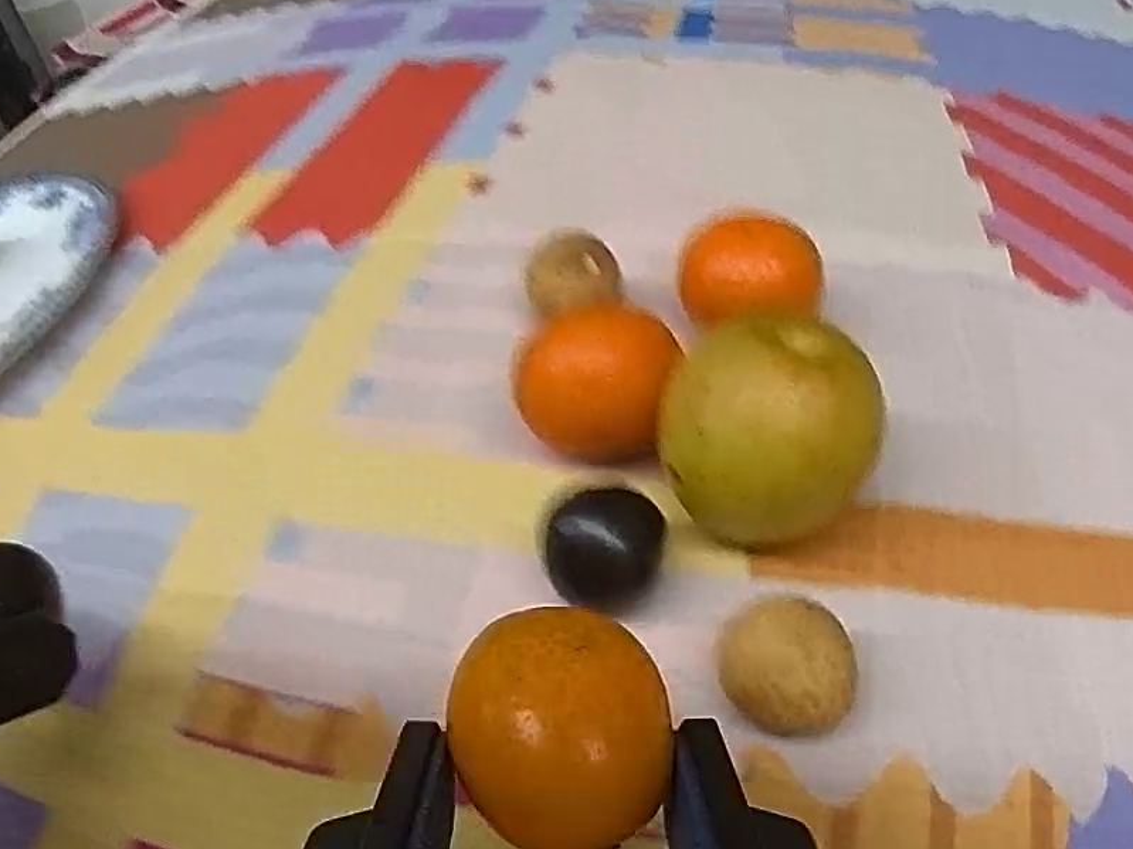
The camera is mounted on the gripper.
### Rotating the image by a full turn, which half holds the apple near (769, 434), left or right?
right

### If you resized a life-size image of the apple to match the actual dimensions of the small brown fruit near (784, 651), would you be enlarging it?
no

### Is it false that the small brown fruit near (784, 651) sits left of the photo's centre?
yes

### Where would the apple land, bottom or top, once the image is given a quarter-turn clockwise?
bottom

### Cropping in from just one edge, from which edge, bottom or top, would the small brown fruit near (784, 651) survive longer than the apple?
top

